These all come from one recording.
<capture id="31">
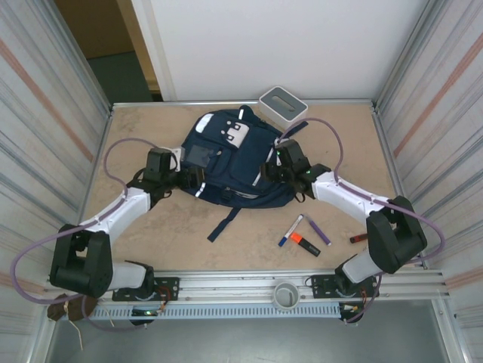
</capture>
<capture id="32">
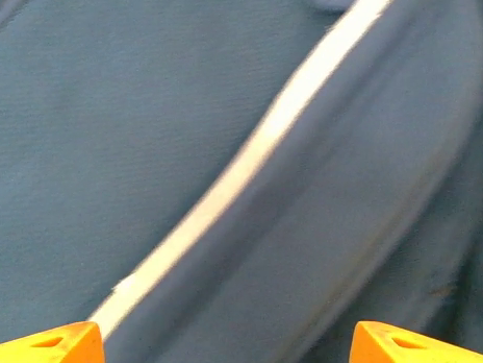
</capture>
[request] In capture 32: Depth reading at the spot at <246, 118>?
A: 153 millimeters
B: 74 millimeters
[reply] A
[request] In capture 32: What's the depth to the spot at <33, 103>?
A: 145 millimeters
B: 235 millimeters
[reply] A
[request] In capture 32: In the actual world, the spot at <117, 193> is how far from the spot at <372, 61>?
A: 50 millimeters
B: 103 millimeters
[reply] B
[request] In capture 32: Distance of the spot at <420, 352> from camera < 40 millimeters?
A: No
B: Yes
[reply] A
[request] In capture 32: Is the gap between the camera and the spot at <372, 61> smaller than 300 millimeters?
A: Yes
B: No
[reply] A
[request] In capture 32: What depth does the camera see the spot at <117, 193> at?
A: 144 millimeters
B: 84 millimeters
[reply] A
